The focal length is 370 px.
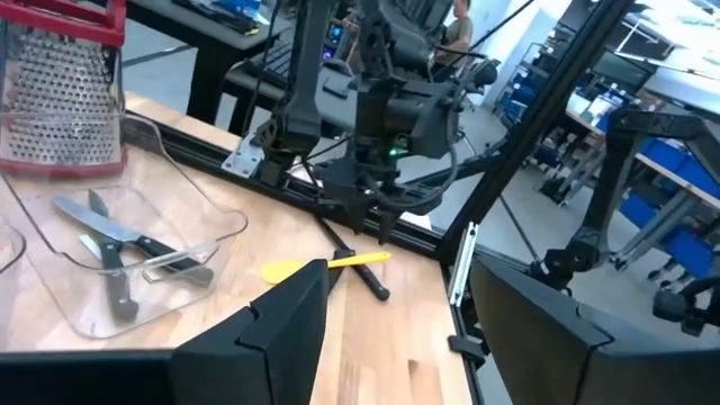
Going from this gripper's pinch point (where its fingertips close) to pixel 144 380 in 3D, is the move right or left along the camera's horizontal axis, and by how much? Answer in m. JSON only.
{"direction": "left", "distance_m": 0.032}

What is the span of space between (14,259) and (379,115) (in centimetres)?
41.2

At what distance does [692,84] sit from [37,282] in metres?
6.048

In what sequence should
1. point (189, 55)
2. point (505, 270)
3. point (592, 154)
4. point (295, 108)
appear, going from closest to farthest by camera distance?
point (505, 270) < point (295, 108) < point (189, 55) < point (592, 154)

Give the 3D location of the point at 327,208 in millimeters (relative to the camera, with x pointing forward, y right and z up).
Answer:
(660, -63, -4)

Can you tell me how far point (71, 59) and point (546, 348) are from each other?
551 mm

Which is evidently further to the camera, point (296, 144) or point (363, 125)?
point (296, 144)

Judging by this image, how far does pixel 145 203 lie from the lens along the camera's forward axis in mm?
510

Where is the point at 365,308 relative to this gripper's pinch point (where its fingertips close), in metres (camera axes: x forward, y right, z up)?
(0.414, -0.007, -0.128)

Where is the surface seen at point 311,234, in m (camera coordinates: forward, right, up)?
(0.613, -0.087, -0.047)

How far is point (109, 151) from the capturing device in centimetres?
50.3

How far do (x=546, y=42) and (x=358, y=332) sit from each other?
5.691 m

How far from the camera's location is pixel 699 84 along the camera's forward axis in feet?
14.053

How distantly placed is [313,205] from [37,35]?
1.367ft

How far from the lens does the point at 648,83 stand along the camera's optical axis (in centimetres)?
470.0

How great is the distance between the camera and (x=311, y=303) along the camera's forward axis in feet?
0.278

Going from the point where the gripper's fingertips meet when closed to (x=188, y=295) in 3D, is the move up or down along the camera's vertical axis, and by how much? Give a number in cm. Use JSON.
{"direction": "down", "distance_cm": 8.4}

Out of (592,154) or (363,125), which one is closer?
(363,125)

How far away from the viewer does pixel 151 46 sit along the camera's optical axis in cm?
301.3

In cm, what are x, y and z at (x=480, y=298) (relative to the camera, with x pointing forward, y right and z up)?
(9.8, 3.2, -2.5)

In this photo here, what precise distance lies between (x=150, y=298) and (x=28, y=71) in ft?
0.954

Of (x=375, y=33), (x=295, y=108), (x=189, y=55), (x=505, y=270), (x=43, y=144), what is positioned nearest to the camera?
(x=505, y=270)

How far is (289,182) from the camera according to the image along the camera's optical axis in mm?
676

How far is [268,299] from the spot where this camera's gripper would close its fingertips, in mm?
44

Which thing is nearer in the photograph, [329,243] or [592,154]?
[329,243]

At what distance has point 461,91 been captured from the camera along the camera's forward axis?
0.382 m

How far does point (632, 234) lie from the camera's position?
12.705ft
